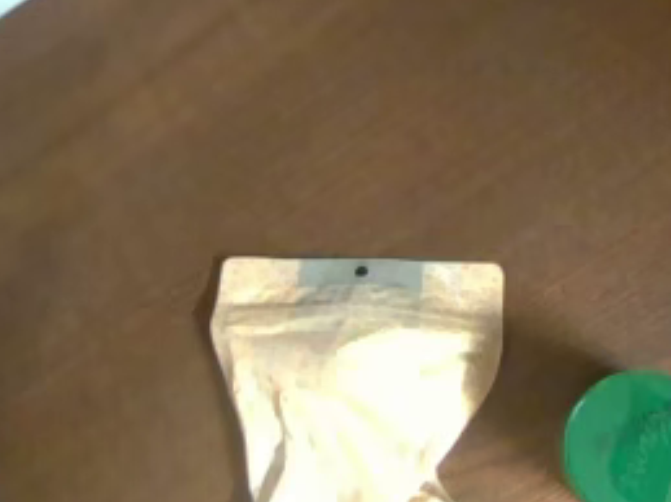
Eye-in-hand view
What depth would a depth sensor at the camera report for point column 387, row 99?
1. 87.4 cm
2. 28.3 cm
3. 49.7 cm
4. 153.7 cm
3. 49.7 cm
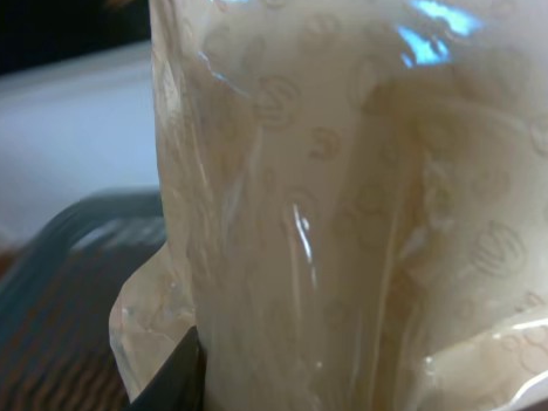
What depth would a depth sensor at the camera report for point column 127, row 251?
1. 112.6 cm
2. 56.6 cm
2. 56.6 cm
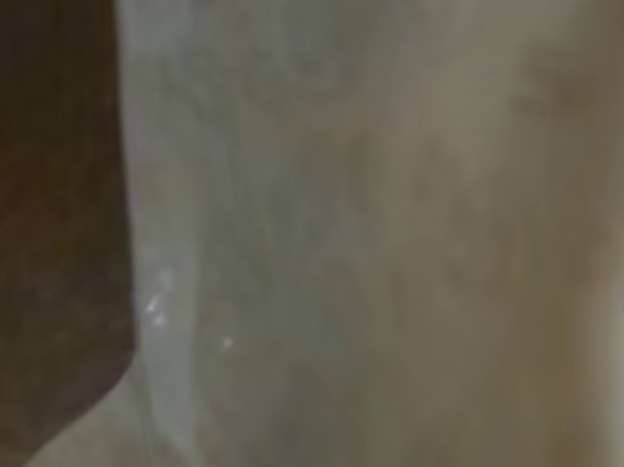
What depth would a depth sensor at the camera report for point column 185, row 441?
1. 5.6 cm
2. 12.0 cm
2. 12.0 cm
